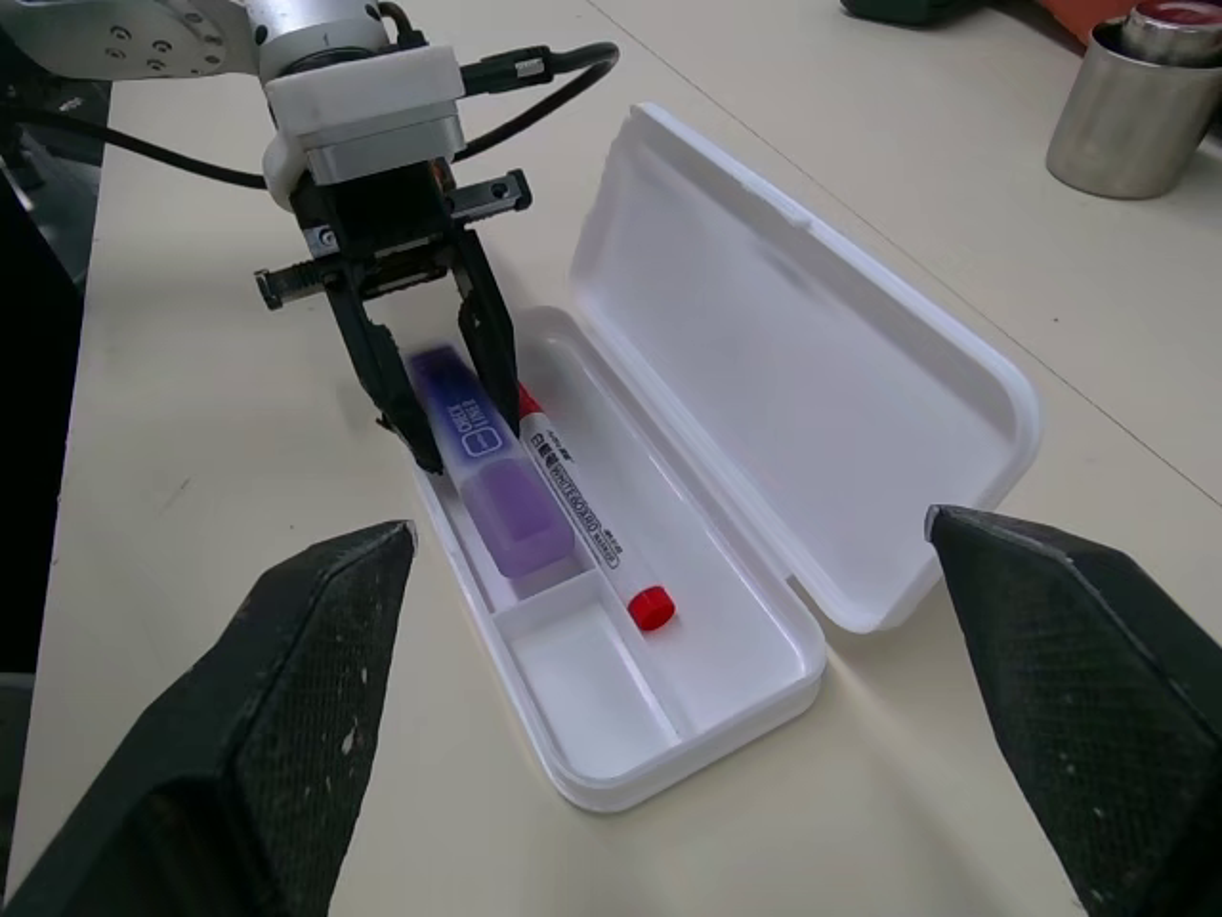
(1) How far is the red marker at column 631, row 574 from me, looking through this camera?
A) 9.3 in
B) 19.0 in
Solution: A
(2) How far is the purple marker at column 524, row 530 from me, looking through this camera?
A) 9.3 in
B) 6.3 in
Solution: A
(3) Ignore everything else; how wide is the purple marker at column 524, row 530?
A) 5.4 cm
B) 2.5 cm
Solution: B
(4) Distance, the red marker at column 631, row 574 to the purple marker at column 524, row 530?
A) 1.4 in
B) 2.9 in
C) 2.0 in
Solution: A
